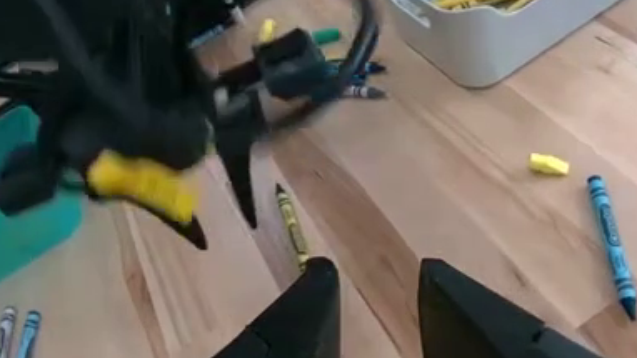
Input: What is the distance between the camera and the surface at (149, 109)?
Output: Depth: 219 mm.
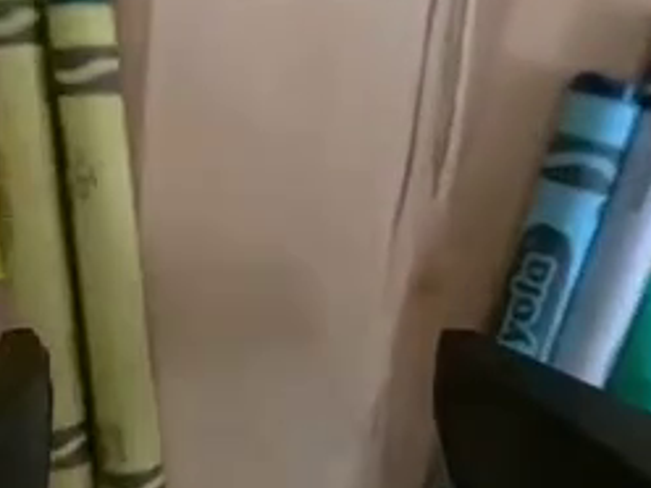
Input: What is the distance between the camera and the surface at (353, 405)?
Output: Depth: 126 mm.
